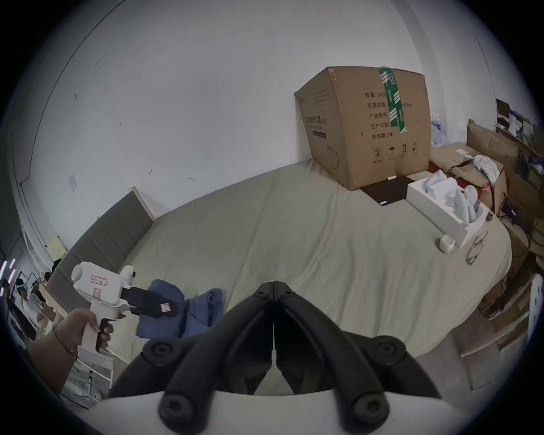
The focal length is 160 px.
between pixel [216, 257] and pixel [246, 103] which is further from camera
pixel [246, 103]
Give me the depth of pixel [258, 104]. Answer in cm. Leave out the unit.
90.5
Identify whichever of pixel [272, 269] and pixel [297, 132] lies farther from the camera.
pixel [297, 132]
